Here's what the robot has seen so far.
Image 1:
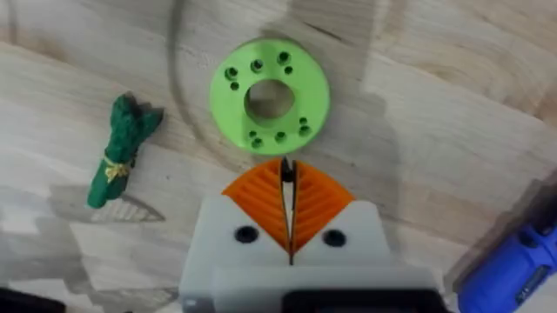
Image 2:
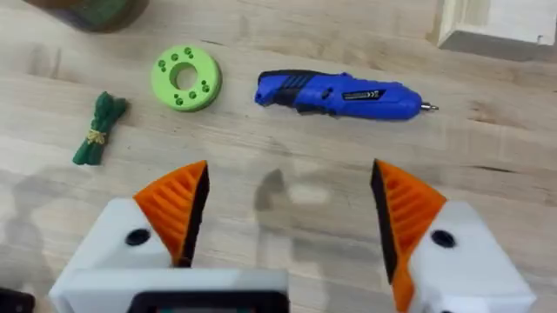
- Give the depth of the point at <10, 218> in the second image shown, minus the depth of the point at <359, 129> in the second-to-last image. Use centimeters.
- 16.7 centimetres
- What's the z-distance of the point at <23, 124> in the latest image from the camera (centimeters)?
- 44.2 centimetres
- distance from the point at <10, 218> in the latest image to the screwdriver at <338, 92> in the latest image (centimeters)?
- 46.7 centimetres
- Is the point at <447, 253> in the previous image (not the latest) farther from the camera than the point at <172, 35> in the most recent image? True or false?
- False
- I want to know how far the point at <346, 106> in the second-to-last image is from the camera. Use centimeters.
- 25.5 centimetres
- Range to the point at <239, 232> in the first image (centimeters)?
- 15.0 centimetres
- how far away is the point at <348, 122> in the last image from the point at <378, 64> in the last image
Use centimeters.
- 8.8 centimetres
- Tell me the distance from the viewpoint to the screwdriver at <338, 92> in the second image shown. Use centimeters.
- 38.1 centimetres
